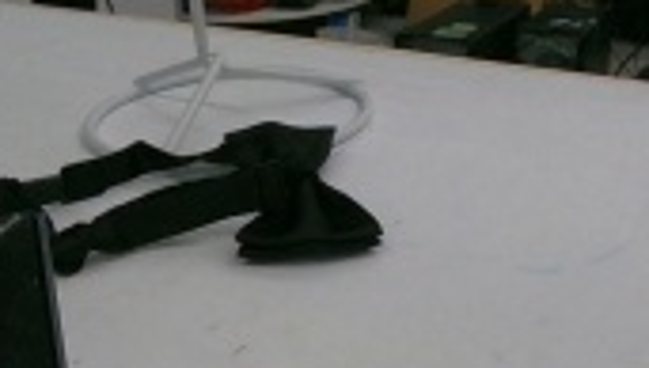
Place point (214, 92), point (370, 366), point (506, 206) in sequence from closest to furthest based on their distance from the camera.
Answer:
point (370, 366) < point (506, 206) < point (214, 92)

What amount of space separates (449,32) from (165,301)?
1512 mm

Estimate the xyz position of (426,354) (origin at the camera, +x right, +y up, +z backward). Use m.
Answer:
(0.028, -0.046, -0.221)

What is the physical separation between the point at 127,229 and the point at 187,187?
24mm

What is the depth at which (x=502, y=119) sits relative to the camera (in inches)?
15.15

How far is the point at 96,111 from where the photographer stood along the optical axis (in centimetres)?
41.4

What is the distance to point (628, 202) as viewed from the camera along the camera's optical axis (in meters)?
0.298

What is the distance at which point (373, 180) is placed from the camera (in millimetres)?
330

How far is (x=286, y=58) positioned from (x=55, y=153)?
0.171 metres

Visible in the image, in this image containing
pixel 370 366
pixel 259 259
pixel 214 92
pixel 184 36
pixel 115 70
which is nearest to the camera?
pixel 370 366

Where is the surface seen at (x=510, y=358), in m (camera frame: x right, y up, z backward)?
(0.050, -0.047, -0.217)

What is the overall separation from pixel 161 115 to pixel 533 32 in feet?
4.889

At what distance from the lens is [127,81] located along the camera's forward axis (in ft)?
1.552

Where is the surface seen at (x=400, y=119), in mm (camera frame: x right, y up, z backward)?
(36, 31, -393)

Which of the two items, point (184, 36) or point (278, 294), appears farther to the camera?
point (184, 36)

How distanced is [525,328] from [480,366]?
0.076 feet

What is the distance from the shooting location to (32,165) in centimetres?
36.4

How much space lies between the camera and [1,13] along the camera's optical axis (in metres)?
0.662

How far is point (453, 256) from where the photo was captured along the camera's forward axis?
27.0 centimetres

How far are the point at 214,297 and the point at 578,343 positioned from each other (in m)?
0.109

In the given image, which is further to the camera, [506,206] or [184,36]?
[184,36]

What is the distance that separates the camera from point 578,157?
1.113ft

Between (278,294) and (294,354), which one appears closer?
(294,354)
